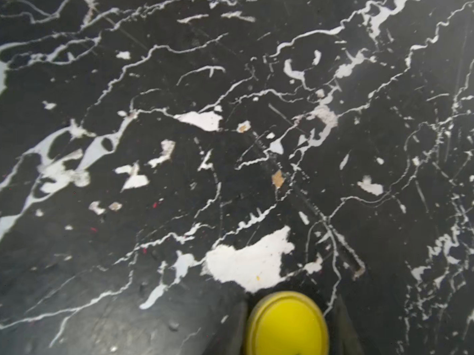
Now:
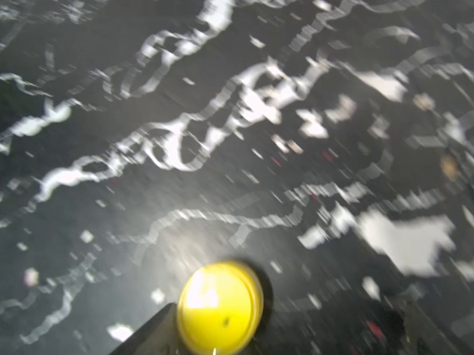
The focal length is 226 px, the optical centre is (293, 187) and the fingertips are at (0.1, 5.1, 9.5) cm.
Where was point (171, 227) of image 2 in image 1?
out of view
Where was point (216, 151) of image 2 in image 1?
[6, 240]
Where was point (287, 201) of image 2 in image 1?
[112, 266]
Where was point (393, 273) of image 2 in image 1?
[241, 295]
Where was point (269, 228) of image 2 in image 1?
[92, 304]
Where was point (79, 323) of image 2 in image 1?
out of view
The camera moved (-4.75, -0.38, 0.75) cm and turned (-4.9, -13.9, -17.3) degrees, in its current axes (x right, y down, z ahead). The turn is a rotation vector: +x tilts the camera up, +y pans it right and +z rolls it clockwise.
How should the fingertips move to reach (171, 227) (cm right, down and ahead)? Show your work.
In image 1: out of view, so can't triangulate
Depth ≈ 9.5 cm
Right of the camera = (x - centre x) * depth / focal length = (171 - 293) * 9.5 / 226 = -5.1 cm
Down from the camera = (y - centre y) * depth / focal length = (227 - 187) * 9.5 / 226 = 1.7 cm
From the fingertips = (right, down, depth) - fingertips = (-5.1, 1.7, 9.5) - (0.1, 5.1, 9.5) = (-5.2, -3.4, 0.0) cm
Between the fingers? no
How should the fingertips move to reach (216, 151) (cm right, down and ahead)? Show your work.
In image 1: (6, 240)
Lens distortion: small
With the camera's turn undone = (6, 240) rotated by (4.9, 13.9, 17.3) degrees = (117, 150)
Parallax in x = 117 - 216 = -99 px
Pixels from centre = 117 - 293 = -176 px
Depth = (focal length * move right - pixels from centre * move ahead) / parallax = (226 * (-4.75) - (-176) * 0.75) / (-99) = (-1073.5 - (-132)) / (-99) = -941.5 / (-99) = 9.5 cm
Right of the camera = (x - centre x) * depth / focal length = (216 - 293) * 9.5 / 226 = -3.2 cm
Down from the camera = (y - centre y) * depth / focal length = (151 - 187) * 9.5 / 226 = -1.5 cm
From the fingertips = (right, down, depth) - fingertips = (-3.2, -1.5, 9.5) - (0.1, 5.1, 9.5) = (-3.3, -6.6, 0.0) cm
Between the fingers? no
